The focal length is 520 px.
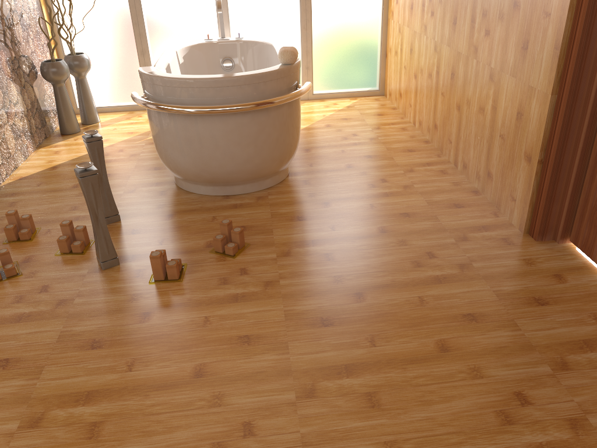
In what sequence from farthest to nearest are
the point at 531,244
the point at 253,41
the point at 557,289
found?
the point at 253,41
the point at 531,244
the point at 557,289

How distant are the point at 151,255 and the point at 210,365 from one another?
61 centimetres

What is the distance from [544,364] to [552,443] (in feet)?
1.05

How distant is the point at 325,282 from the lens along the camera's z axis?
7.03ft

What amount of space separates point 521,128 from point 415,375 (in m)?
1.33

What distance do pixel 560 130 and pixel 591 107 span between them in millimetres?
136

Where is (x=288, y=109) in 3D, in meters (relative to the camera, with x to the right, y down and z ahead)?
(-0.05, -0.60, 2.73)

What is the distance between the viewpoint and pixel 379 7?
438 centimetres

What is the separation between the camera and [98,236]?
2222 millimetres

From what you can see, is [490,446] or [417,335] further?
[417,335]

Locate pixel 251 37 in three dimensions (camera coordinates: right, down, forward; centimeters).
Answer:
(-40, -158, 438)

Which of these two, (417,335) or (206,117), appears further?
(206,117)

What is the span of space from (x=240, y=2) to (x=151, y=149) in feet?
5.05

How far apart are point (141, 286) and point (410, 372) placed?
115cm

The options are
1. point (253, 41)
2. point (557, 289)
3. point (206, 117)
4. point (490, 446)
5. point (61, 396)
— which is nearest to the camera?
point (490, 446)

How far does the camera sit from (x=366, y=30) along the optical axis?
4.45 metres

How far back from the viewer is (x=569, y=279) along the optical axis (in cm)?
210

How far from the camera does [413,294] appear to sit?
2050 mm

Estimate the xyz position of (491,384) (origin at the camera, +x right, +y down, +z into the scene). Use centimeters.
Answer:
(61, 50, 163)

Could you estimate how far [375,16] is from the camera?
4411mm

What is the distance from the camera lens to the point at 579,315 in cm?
191

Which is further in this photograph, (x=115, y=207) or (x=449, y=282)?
(x=115, y=207)

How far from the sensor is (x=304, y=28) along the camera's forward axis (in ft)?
14.3
